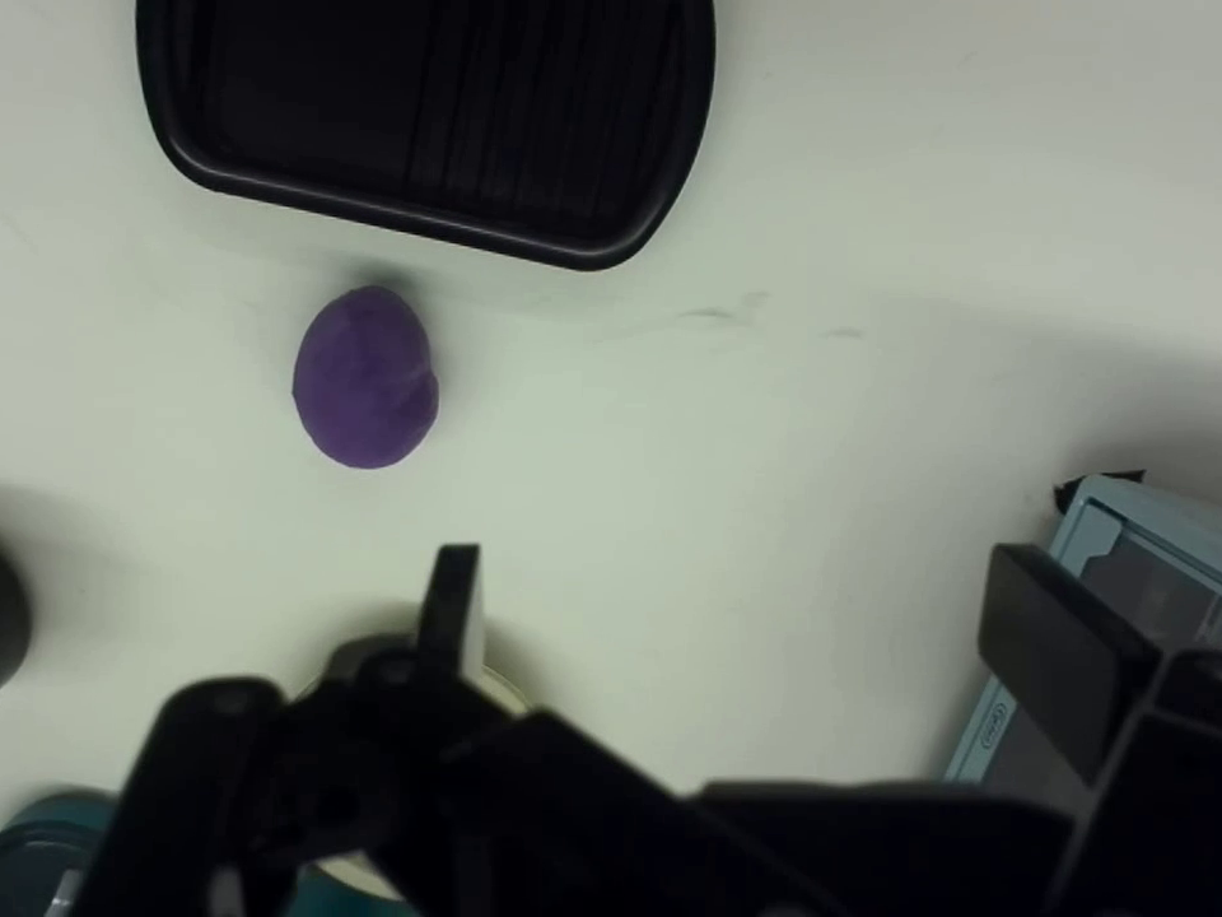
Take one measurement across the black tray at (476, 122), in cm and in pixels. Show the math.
Real size ≈ 25.6 cm
Edge pixels: (158, 135), (700, 135)
Size in the image = 700 − 158 = 542 px
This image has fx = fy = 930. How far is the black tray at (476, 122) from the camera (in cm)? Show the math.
Depth = focal length × real size ÷ size in the image = 930 × 25.6 ÷ 542 = 43.9 cm
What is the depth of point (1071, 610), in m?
0.133
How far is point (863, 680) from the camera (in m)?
0.534
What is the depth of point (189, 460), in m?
0.506
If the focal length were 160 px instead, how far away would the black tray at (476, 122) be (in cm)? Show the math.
Depth = focal length × real size ÷ size in the image = 160 × 25.6 ÷ 542 = 7.6 cm
